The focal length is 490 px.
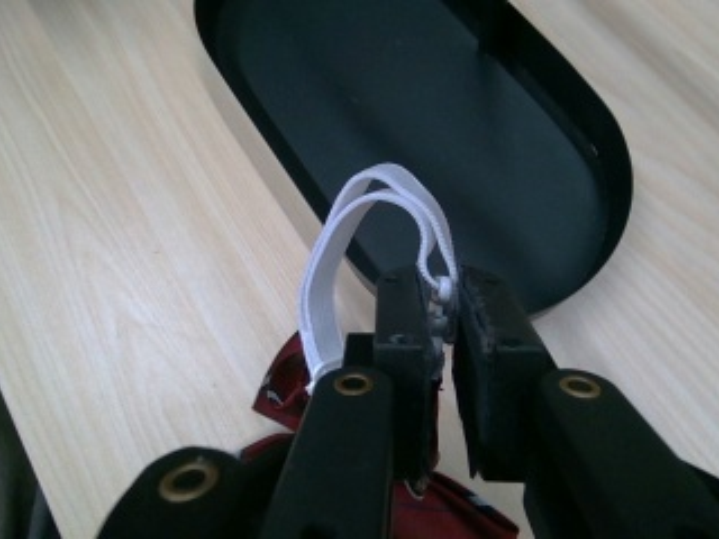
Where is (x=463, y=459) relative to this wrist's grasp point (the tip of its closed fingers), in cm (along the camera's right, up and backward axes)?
(3.4, -8.3, -11.6)

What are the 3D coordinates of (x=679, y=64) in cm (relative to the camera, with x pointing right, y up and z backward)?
(19.2, 12.3, -28.0)

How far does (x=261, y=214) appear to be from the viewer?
0.278 meters

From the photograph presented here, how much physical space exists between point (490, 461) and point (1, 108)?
0.369 m

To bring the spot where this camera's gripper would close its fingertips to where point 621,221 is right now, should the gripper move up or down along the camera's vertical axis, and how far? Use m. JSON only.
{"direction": "up", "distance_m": 0.031}

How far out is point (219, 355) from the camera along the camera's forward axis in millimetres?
258

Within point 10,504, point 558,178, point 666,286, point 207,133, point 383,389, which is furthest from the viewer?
point 10,504

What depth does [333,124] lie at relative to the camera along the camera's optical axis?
28.8 cm

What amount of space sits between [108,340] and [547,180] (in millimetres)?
252

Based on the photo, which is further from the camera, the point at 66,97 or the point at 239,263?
the point at 66,97

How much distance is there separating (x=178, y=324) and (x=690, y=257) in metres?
0.273

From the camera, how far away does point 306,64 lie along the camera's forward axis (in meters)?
0.302

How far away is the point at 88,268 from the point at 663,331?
30.8cm

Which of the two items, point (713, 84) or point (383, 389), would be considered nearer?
point (383, 389)

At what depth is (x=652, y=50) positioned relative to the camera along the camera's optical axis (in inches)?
11.17

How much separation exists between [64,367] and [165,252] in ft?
0.256

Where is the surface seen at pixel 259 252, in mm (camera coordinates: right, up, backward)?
(-54, 9, -272)

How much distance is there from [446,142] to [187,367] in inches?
7.32

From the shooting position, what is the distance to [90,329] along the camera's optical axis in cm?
26.9

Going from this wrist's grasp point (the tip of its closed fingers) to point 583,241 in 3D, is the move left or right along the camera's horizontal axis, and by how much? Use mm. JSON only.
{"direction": "right", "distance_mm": 104}

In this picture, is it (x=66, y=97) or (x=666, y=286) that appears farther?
(x=66, y=97)

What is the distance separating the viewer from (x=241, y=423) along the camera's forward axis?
0.246 m

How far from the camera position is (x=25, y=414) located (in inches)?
10.21

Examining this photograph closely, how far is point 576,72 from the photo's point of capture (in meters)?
0.251

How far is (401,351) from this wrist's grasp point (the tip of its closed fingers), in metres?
0.038

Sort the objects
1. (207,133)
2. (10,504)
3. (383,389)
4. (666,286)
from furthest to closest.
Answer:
(10,504)
(207,133)
(666,286)
(383,389)

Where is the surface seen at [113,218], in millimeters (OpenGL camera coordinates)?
(-140, 29, -287)
